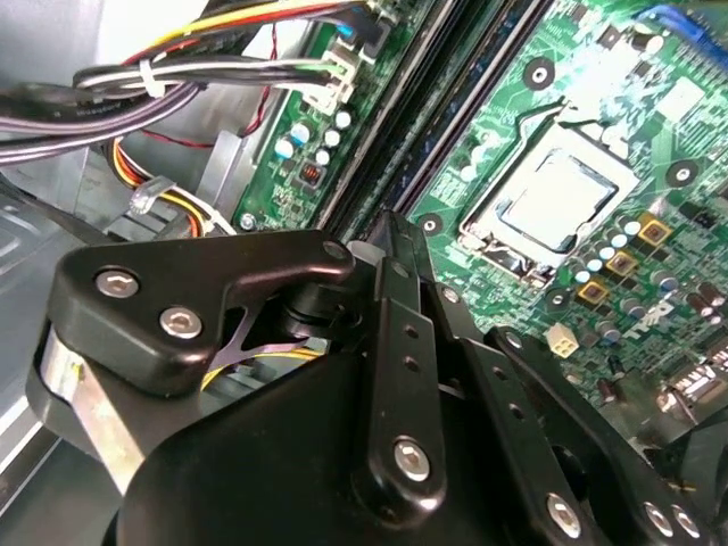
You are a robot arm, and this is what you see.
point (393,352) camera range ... 9cm
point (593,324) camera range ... 23cm
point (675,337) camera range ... 23cm
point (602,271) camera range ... 21cm
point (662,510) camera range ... 8cm
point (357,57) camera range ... 17cm
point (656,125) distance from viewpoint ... 18cm
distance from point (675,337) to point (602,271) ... 6cm
